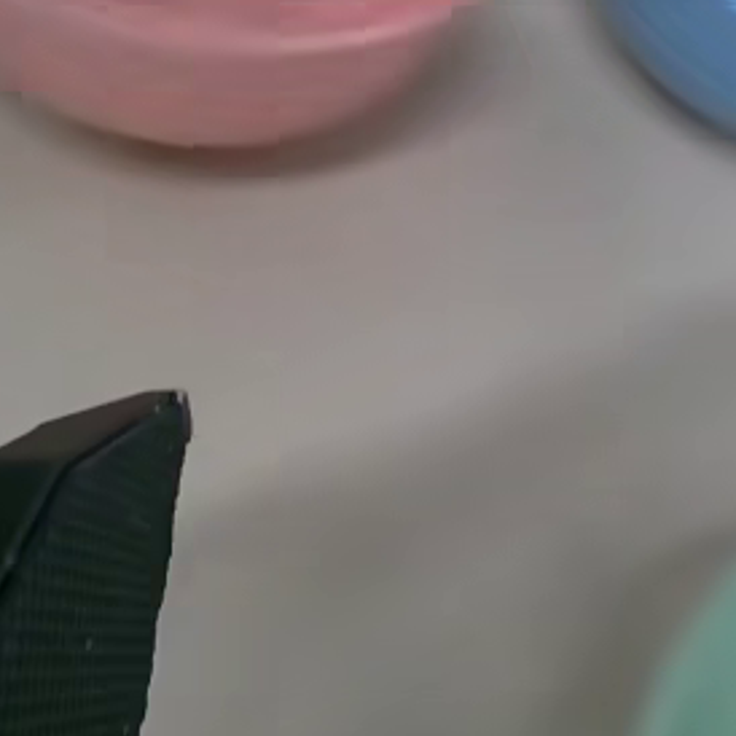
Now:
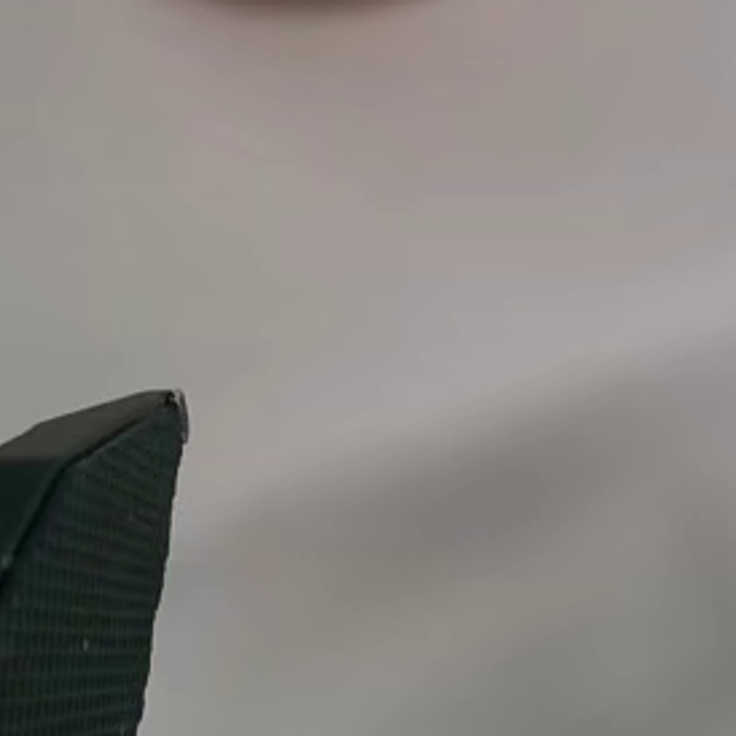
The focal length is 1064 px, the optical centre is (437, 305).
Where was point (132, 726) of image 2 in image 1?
on the gripper
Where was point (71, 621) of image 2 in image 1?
on the gripper
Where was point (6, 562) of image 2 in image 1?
on the gripper
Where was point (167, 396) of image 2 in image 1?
on the gripper
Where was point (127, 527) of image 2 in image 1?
on the gripper
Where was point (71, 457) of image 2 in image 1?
on the gripper
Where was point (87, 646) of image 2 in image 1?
on the gripper
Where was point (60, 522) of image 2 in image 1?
on the gripper
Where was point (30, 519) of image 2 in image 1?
on the gripper
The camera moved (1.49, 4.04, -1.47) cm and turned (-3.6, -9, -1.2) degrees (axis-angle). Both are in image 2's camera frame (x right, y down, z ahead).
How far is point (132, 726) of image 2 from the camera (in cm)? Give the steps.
Match in image 1: it moves with the camera, so can't triangulate
Depth by eye ~ 8.5 cm
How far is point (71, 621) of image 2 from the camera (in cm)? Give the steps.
Match in image 1: it moves with the camera, so can't triangulate
Depth by eye ~ 7.3 cm
